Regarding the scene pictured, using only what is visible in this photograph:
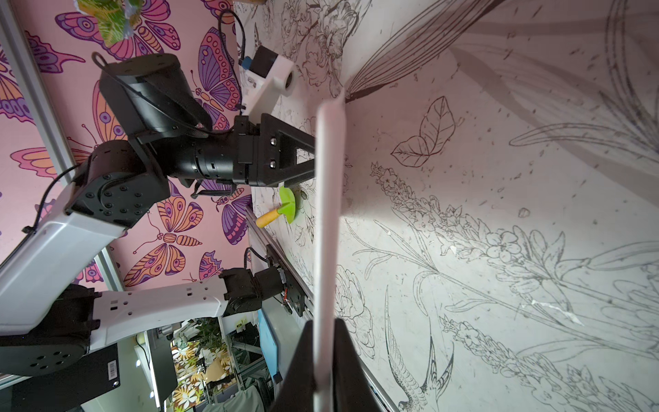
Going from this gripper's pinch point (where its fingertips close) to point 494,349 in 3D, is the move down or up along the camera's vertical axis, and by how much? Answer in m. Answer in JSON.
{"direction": "down", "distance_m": 0.057}

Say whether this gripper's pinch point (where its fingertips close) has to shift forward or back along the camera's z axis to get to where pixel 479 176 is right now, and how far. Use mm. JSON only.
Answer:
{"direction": "forward", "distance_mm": 71}

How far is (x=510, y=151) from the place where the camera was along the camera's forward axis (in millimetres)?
148

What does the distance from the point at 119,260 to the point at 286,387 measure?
2.692 ft

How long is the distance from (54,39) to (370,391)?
29.84 inches

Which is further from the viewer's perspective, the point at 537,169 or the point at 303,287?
the point at 303,287

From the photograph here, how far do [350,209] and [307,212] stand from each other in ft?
0.403

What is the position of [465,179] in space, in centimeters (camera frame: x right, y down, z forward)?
(10.7, -1.7, 17.4)

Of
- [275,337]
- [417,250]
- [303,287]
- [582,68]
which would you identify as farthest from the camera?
[275,337]

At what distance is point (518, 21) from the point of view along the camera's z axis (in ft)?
0.436

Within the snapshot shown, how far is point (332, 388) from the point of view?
0.071 m

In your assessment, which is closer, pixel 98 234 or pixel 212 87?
pixel 98 234

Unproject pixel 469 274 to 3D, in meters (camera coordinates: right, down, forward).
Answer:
(0.117, 0.054, 0.186)

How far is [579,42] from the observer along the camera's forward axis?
0.116 m

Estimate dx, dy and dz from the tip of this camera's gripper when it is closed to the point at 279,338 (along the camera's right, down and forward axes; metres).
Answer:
(-0.143, 0.355, 0.648)

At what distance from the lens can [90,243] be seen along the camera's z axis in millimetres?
250

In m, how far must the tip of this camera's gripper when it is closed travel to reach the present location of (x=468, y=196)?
0.146

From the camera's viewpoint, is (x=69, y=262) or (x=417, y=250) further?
(x=69, y=262)

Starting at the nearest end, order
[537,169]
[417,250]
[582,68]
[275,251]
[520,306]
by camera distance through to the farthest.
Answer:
[582,68] → [537,169] → [520,306] → [417,250] → [275,251]

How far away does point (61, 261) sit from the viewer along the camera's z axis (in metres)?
0.248

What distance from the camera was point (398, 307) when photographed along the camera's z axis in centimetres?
26.3

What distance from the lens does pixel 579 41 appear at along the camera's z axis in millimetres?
116

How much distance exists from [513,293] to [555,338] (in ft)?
0.098

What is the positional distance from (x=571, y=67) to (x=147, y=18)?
0.725 m

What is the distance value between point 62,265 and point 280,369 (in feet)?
2.445

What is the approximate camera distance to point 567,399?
14.9 centimetres

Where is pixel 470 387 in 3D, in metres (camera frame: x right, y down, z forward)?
(0.131, 0.154, 0.207)
